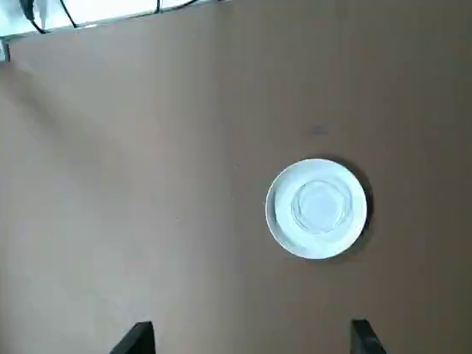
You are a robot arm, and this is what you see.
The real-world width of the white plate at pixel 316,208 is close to 7.3 inches.
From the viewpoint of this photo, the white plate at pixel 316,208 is 24.5 inches away.
